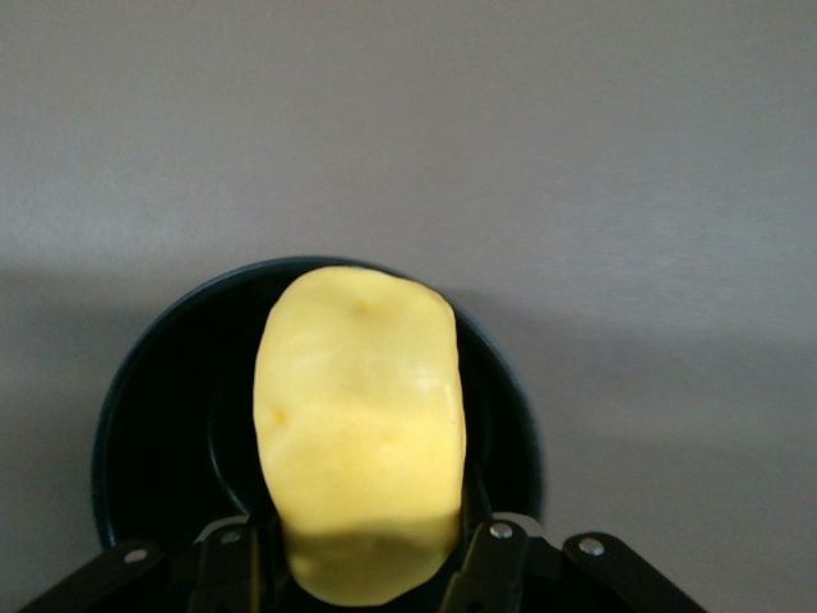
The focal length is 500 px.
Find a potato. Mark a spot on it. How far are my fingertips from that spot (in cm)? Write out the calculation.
Where the fingertips would meet: pixel (378, 488), depth ≈ 16.4 cm
Potato: pixel (359, 390), depth ≈ 11.6 cm
Forward = object depth - fingertip depth = 11.6 - 16.4 = -4.8 cm
Right of the fingertips ≈ -0.1 cm
Down from the fingertips ≈ -4.1 cm
Total distance = √(forward² + right² + down²) = √((-4.8)² + (-0.1)² + (-4.1)²) = 6.3 cm
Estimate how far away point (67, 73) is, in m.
0.27
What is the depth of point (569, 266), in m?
0.26
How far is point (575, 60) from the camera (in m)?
0.26
